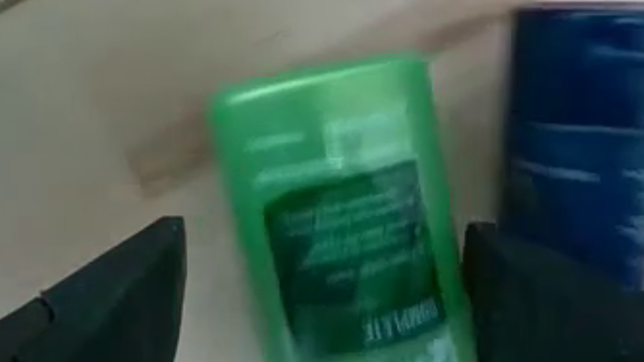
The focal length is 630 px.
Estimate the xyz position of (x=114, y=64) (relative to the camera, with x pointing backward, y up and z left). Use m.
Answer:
(-0.115, 0.022, 0.040)

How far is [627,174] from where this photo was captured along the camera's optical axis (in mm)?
102

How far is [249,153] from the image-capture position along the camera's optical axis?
3.95 inches

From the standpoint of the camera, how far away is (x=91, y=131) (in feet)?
0.379

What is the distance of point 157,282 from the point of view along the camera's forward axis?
86 millimetres

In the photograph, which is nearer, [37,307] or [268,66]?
[37,307]

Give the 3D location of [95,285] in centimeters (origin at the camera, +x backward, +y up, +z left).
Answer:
(-7.7, -1.3, 2.8)

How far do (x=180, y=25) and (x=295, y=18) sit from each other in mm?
23

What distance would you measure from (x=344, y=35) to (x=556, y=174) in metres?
0.048

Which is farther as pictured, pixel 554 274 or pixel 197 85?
pixel 197 85

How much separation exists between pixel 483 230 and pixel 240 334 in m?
0.053

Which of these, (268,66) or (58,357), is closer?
(58,357)

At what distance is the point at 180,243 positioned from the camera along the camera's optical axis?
0.329 feet

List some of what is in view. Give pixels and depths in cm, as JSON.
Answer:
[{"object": "dark blue tube", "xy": [592, 131], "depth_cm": 10.1}, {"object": "bright green little bottle", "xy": [346, 199], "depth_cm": 10.1}]

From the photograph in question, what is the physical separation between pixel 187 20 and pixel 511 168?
0.065 meters

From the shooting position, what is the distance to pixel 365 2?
123 millimetres

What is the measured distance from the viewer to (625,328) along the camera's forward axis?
0.237 ft

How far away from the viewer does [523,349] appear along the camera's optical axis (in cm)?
9.1
